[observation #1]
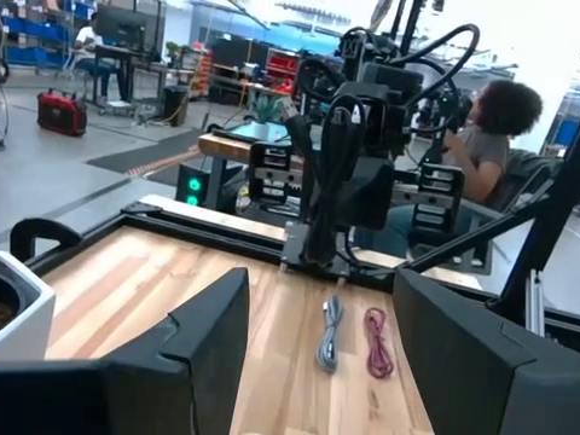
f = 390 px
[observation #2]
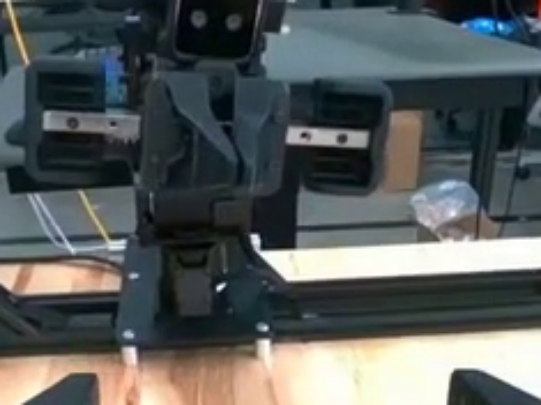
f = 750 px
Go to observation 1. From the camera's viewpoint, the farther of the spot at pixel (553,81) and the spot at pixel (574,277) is the spot at pixel (553,81).
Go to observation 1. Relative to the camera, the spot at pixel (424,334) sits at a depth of 0.3 ft.
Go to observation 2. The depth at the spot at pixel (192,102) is 1.2 ft.
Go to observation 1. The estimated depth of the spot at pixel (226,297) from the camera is 0.3 ft.
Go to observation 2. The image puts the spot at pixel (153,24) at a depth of 1.4 ft.
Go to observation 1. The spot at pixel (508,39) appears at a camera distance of 13.1 ft.
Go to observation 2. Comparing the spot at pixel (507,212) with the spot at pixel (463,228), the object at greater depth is the spot at pixel (507,212).
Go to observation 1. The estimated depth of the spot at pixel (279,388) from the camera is 1.4 ft.
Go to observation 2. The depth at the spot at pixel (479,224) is 8.4 ft.
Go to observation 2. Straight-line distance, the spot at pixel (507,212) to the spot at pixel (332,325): 8.9 ft.
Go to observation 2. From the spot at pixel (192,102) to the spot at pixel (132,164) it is 0.2 ft.
